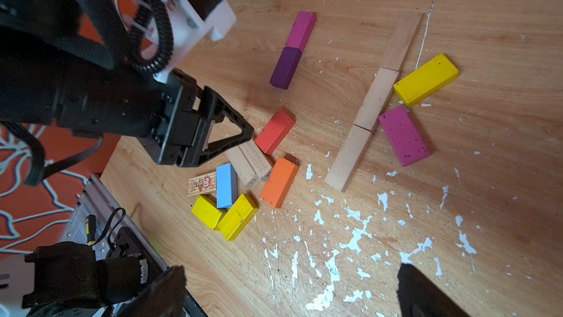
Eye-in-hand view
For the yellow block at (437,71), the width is 1.2 inches.
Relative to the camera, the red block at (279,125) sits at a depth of 12.9 inches.
